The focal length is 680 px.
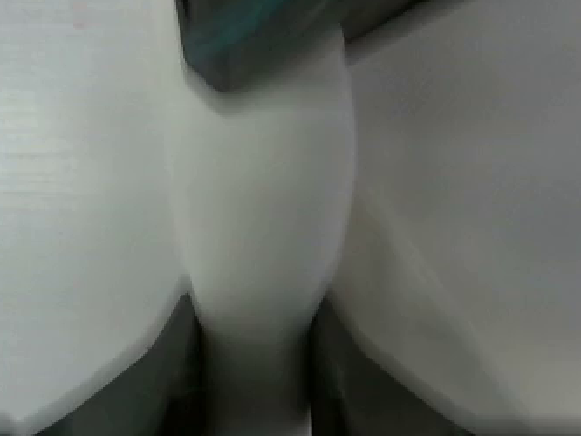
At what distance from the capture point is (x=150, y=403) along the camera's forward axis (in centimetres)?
8.5

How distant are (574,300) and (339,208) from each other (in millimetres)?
76

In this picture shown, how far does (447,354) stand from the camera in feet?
0.545

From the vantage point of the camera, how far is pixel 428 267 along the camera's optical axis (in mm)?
158

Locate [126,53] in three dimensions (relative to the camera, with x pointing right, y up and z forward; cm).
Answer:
(-3.3, 3.3, 13.4)

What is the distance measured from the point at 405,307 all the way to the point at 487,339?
23mm

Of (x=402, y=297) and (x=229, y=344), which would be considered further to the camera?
(x=402, y=297)

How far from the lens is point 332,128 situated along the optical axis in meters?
0.119

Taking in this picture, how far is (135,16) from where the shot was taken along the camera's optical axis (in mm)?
132

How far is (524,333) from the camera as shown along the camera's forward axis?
168 millimetres

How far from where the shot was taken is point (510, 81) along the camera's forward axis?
148 mm

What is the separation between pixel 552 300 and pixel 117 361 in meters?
0.104

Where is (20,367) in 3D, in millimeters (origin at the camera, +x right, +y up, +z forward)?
(-60, -33, 150)

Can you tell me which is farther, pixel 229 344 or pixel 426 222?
pixel 426 222

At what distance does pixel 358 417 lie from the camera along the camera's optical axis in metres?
0.081

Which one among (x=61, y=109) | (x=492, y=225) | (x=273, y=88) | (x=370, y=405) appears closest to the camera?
(x=370, y=405)

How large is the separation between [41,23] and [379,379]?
0.303ft

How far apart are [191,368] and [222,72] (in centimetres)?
4.7

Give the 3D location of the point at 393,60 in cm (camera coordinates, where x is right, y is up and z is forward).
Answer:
(2.1, 3.3, 14.3)

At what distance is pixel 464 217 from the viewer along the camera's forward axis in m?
0.156

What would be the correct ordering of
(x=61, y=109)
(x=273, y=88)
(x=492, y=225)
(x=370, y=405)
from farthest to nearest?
1. (x=492, y=225)
2. (x=61, y=109)
3. (x=273, y=88)
4. (x=370, y=405)
